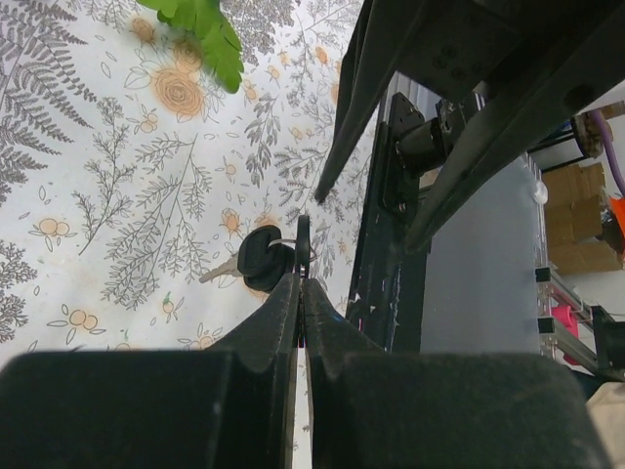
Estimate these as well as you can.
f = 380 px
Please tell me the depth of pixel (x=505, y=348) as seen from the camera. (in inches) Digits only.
24.4
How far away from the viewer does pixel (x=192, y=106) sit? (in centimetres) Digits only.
33.1
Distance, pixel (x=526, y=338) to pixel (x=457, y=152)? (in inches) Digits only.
25.9
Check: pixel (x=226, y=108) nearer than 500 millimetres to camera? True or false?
True.
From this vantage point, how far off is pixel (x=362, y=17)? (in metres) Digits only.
0.162
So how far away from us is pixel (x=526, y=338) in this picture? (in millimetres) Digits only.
685
